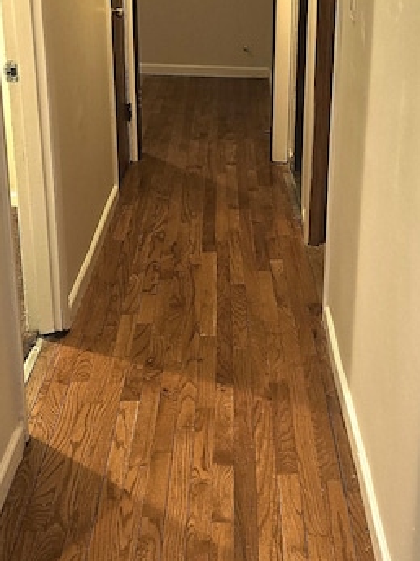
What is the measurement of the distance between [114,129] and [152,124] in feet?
4.89

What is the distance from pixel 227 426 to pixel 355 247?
632mm

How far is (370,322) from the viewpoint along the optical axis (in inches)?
92.0

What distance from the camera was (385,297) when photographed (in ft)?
7.00

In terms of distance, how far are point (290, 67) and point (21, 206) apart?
6.87 ft

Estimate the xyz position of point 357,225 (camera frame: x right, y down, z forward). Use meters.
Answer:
(0.40, -0.15, 2.56)

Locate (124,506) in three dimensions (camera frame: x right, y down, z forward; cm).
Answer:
(-21, 56, 241)

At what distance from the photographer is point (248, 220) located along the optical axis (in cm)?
432

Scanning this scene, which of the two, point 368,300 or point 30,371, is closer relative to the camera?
point 368,300

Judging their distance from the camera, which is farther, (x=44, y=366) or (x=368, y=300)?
(x=44, y=366)

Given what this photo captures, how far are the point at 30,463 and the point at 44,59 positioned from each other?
47.6 inches

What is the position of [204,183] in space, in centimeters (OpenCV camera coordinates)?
(-2, -49, 486)

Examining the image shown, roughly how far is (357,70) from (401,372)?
992 mm

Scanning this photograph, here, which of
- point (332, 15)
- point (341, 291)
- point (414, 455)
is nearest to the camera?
point (414, 455)

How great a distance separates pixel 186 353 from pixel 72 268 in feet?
1.89

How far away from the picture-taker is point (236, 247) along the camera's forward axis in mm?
4045

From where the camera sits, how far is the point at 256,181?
4858 millimetres

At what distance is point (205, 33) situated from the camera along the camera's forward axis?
7065mm

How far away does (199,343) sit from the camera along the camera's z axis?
3.23 meters

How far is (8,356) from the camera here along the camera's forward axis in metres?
2.49

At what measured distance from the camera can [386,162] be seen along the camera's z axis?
213cm

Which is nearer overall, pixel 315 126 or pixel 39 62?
pixel 39 62

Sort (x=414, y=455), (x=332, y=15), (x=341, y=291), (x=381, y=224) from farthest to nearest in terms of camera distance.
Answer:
1. (x=332, y=15)
2. (x=341, y=291)
3. (x=381, y=224)
4. (x=414, y=455)
